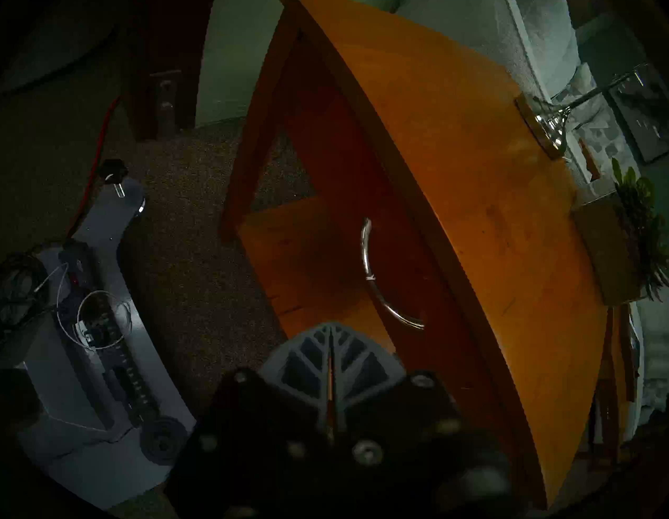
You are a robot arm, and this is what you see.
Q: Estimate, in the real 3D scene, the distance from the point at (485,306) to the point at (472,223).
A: My estimate is 6.4 cm.
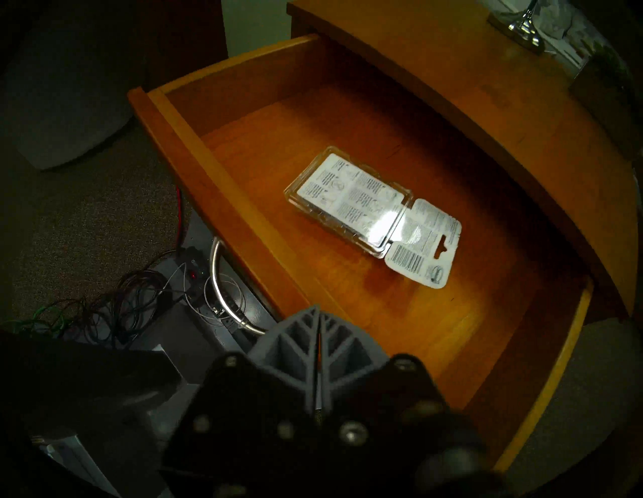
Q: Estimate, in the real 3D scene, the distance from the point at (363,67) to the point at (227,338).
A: My estimate is 61.7 cm.
